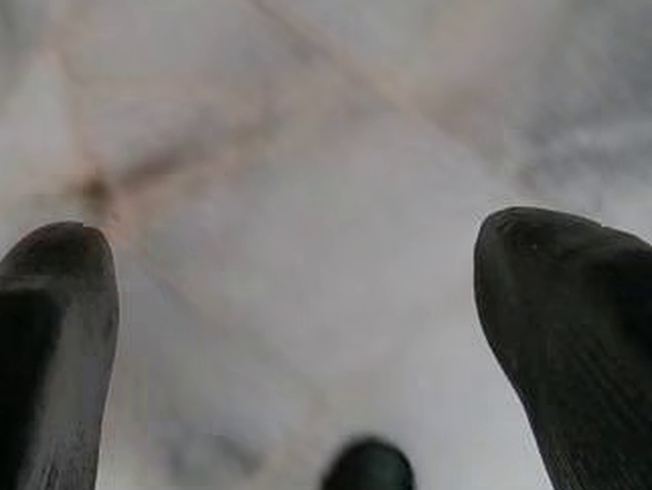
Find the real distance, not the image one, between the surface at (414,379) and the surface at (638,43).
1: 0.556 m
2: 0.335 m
2
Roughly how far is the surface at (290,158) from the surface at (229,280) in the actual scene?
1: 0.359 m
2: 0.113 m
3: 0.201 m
2
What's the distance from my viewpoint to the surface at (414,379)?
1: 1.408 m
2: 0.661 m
2
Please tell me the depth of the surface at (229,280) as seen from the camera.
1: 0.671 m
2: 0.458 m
1
